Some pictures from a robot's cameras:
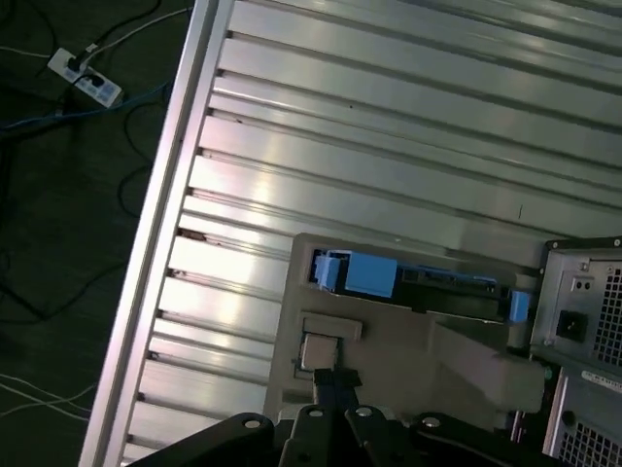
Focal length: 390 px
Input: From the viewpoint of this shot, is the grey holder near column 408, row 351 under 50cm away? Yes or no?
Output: yes
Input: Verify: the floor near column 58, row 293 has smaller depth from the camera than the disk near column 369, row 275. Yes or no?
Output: no
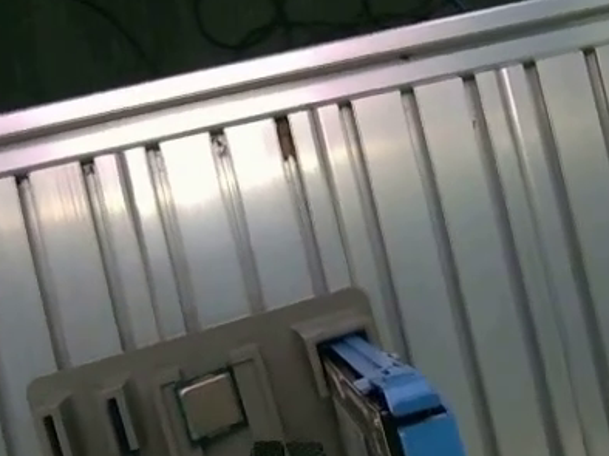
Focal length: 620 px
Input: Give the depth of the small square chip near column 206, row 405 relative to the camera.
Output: 34.4cm
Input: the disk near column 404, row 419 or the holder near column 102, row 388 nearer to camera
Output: the disk
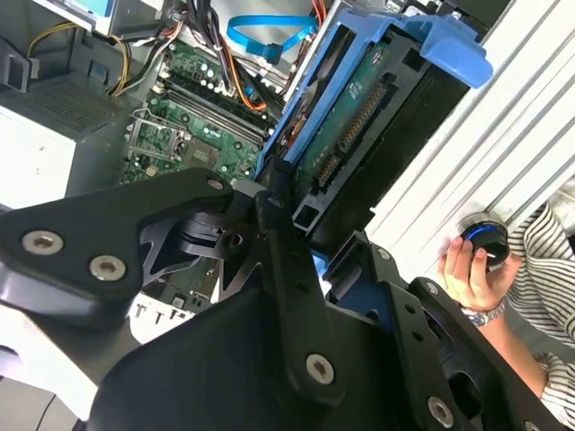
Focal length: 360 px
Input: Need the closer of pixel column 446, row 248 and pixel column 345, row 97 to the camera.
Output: pixel column 345, row 97
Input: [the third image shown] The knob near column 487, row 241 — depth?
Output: 48.2cm
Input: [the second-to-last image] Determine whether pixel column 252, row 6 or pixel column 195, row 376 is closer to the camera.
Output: pixel column 195, row 376
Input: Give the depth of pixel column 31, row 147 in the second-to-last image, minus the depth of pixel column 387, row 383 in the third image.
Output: 27.9cm
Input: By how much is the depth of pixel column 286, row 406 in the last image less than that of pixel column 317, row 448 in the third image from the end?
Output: 3.2cm
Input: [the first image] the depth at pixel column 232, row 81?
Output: 37.9cm
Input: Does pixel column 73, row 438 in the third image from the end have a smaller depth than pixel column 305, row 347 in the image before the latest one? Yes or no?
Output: no
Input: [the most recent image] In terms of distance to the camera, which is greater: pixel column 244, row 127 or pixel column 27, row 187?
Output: pixel column 244, row 127
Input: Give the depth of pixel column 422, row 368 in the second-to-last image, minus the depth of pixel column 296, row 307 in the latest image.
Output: 30.7cm
